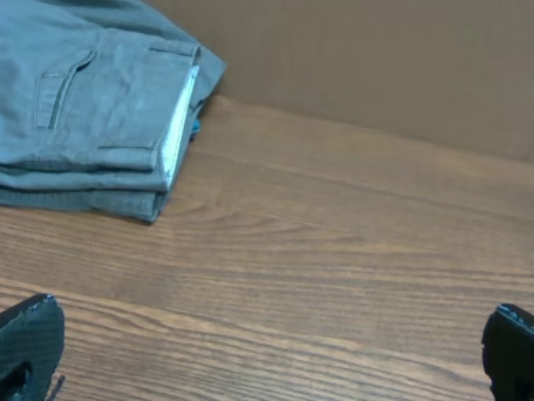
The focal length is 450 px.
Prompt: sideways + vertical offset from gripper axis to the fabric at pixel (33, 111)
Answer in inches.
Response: It's 8.2 inches left and 2.2 inches down.

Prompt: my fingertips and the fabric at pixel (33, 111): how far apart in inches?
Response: 14.1 inches in a straight line.

